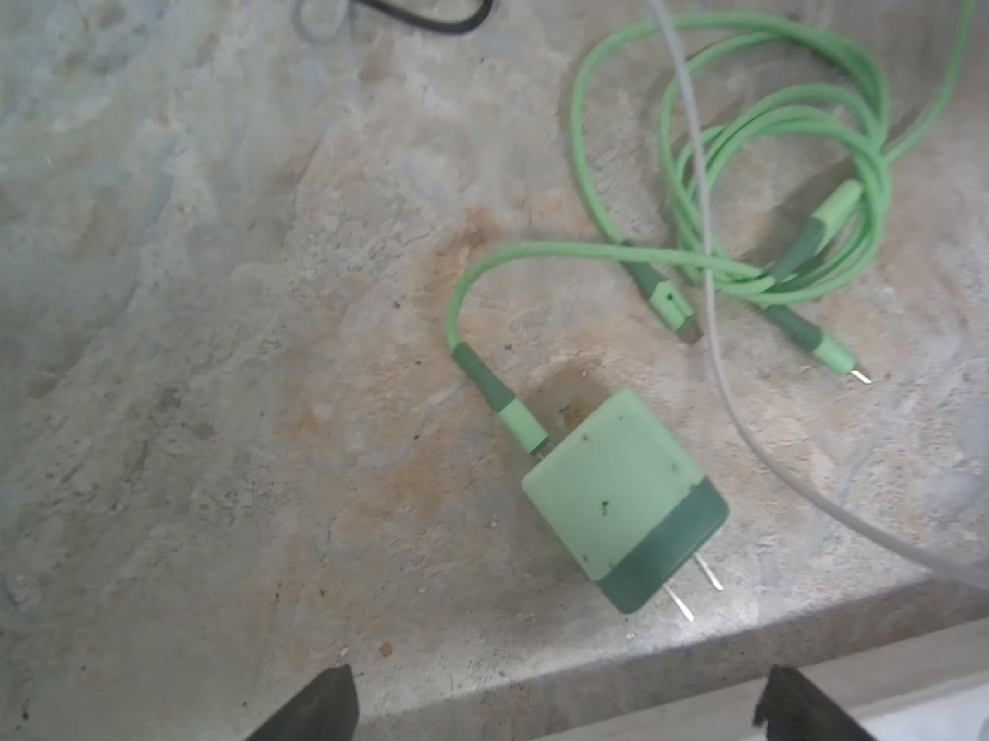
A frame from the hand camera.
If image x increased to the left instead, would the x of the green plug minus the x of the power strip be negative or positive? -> positive
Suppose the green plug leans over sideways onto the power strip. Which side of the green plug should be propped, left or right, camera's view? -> right
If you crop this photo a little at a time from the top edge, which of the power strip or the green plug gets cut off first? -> the green plug
